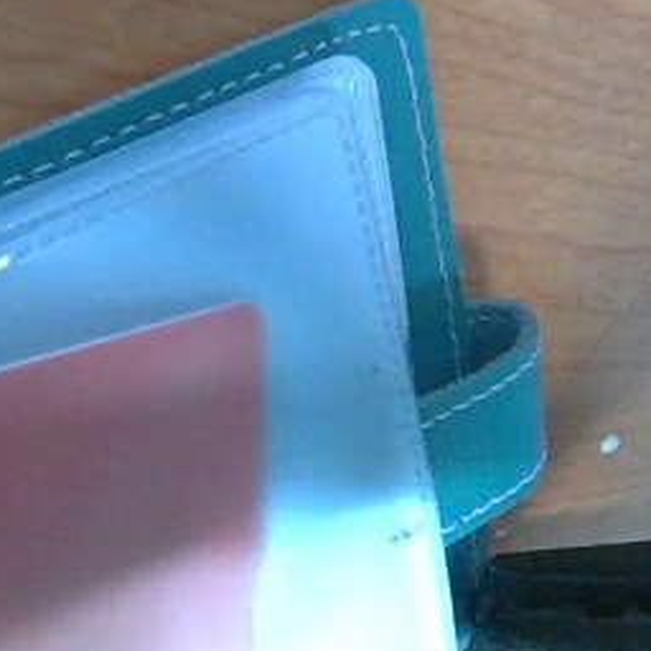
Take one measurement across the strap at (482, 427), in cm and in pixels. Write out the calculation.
Actual span ≈ 2.7 cm
Edges: (477, 303), (486, 522)
Span in the image = √((486 − 477)² + (522 − 303)²) = 219 px
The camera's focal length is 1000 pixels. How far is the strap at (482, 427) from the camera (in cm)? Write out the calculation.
Depth = focal length × actual span ÷ span in the image = 1000 × 2.7 ÷ 219 = 12.3 cm
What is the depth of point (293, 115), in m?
0.09
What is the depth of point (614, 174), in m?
0.14
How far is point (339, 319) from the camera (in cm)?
9.8
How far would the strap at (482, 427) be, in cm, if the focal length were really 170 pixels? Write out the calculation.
Depth = focal length × actual span ÷ span in the image = 170 × 2.7 ÷ 219 = 2.1 cm
